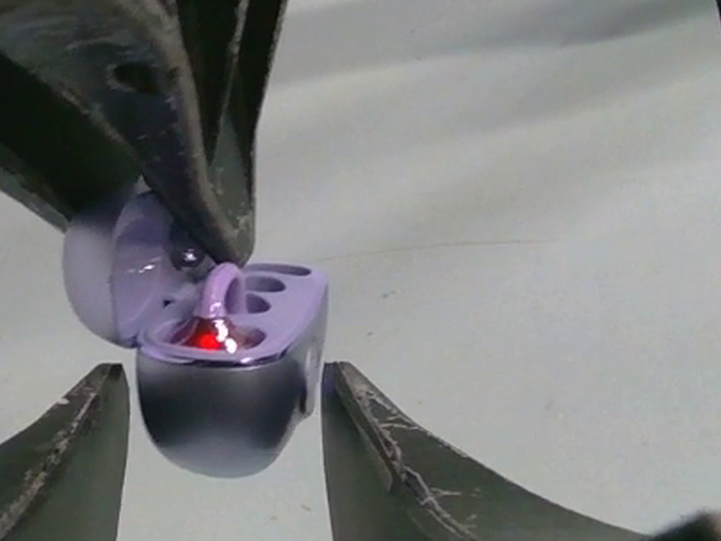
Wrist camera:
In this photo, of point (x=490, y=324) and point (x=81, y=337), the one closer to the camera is point (x=490, y=324).
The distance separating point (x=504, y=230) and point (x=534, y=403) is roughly 103 mm.
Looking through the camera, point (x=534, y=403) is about 392 mm away.
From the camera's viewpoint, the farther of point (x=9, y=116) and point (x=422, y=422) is point (x=422, y=422).
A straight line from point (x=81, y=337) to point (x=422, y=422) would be 237 mm long.
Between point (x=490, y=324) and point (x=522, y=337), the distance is 18 mm.
